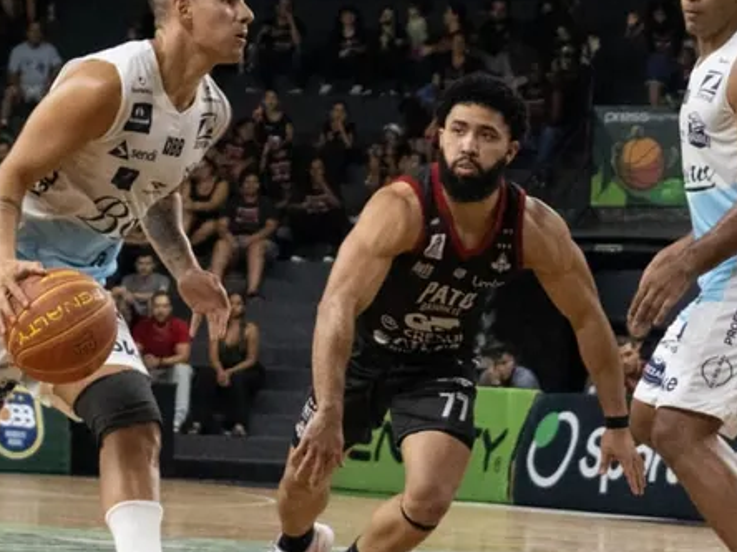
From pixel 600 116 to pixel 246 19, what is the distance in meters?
14.9

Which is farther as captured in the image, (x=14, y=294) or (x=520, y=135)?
(x=520, y=135)

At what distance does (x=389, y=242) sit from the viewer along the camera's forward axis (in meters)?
7.59

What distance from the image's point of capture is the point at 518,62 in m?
24.4

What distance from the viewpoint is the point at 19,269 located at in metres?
6.30

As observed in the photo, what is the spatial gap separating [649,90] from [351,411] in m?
15.3

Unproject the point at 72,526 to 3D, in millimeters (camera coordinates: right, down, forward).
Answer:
(-1753, 1483, 12628)

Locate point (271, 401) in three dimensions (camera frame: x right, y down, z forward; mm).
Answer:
(-987, 1282, 21720)

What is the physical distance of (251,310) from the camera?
22.9 meters

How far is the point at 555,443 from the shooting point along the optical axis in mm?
17575

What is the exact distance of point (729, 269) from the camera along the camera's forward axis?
792 centimetres

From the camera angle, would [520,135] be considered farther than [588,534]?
No

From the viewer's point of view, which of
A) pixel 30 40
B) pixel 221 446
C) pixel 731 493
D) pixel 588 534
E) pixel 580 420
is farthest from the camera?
pixel 30 40

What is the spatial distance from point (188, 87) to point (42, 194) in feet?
1.99

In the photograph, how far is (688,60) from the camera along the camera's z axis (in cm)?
2324

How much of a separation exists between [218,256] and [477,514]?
7.18 m

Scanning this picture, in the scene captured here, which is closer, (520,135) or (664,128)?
(520,135)

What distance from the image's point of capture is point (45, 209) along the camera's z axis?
7.12 m

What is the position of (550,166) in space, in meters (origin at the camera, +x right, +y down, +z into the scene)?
(1.94, -1.17, 22.82)

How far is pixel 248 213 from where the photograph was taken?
23.4 m

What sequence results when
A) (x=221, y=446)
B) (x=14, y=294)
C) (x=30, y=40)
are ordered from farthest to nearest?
(x=30, y=40), (x=221, y=446), (x=14, y=294)

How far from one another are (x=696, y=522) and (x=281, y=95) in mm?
10685

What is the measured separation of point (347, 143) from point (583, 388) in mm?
3918
